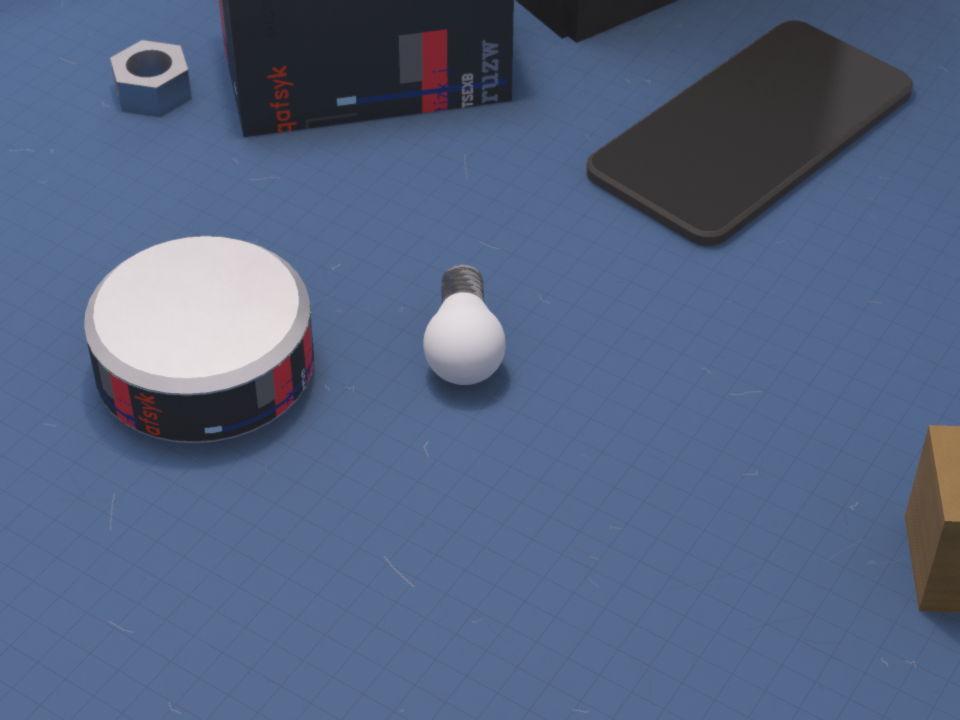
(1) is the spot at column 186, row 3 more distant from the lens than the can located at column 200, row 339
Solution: Yes.
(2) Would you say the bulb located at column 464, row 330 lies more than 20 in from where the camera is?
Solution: Yes.
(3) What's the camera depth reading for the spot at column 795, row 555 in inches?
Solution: 25.8 in from the camera.
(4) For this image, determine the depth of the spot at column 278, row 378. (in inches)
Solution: Around 26.9 in.
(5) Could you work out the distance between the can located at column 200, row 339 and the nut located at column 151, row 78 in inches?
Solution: roughly 7.4 in
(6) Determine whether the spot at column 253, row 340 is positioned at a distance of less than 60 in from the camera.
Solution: Yes.
